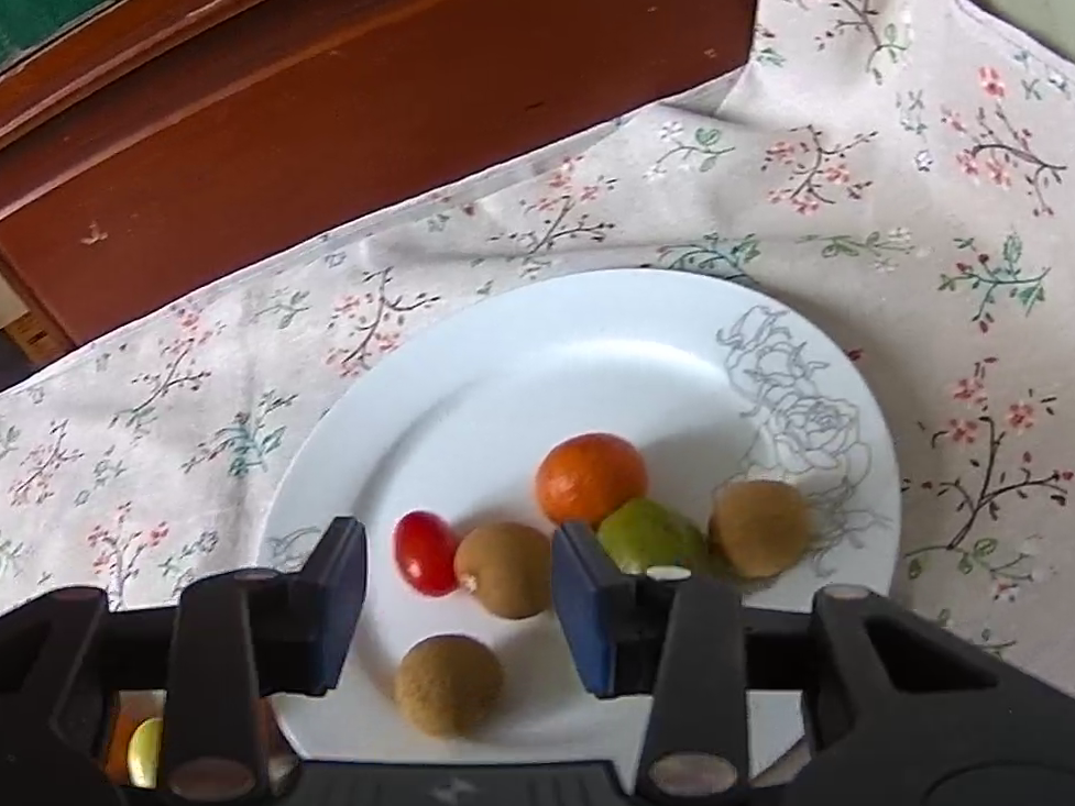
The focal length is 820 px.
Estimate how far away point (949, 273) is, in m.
0.246
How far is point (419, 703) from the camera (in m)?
0.201
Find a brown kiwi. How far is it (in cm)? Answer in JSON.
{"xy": [765, 527], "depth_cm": 19.5}
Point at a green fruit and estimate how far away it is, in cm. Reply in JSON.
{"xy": [642, 537], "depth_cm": 20.6}
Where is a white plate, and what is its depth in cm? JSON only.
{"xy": [715, 377], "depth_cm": 26.0}
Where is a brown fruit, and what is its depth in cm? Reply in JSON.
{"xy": [502, 561], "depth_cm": 22.0}
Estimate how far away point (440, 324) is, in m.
0.319
